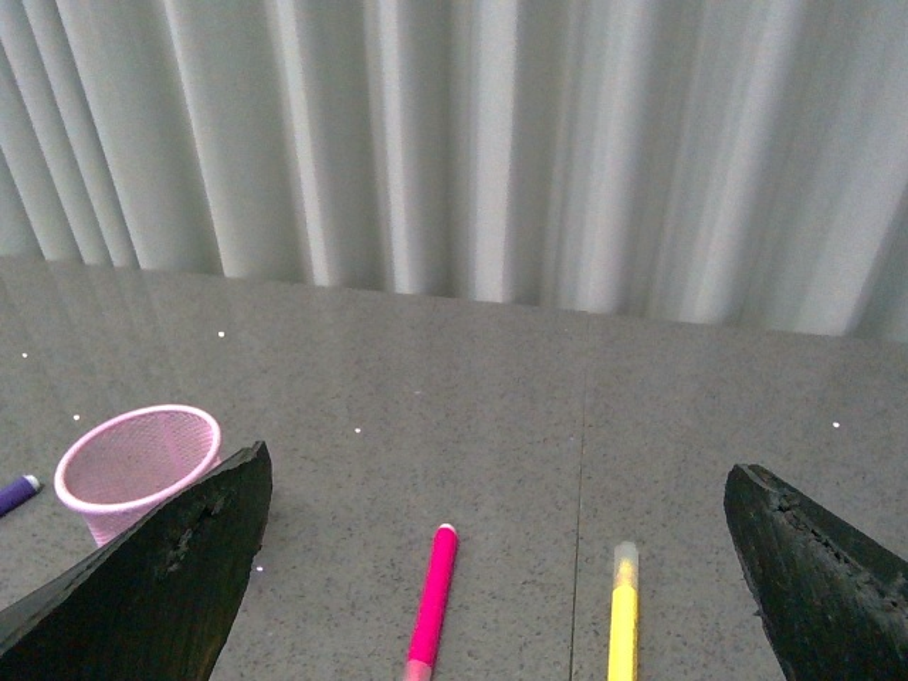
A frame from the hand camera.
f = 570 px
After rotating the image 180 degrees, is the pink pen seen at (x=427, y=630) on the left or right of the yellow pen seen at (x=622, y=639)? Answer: Right.
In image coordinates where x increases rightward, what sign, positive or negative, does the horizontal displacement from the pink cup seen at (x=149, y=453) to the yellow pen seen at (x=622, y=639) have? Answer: Positive.
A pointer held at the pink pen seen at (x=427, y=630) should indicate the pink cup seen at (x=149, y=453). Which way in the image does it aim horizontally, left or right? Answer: Left.
